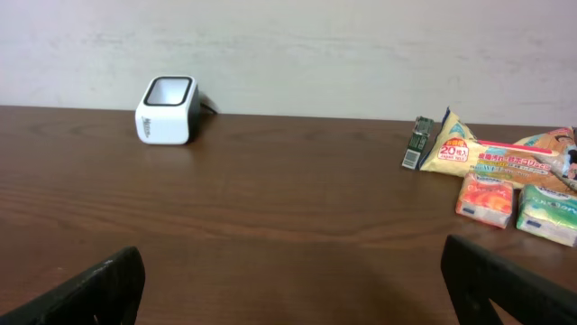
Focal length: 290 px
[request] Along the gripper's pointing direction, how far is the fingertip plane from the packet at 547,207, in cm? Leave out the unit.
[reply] 21.0
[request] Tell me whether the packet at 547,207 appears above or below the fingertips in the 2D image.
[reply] above
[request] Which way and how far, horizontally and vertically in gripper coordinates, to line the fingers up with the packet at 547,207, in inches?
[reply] right 11.7, down 4.5
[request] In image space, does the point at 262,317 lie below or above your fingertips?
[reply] below
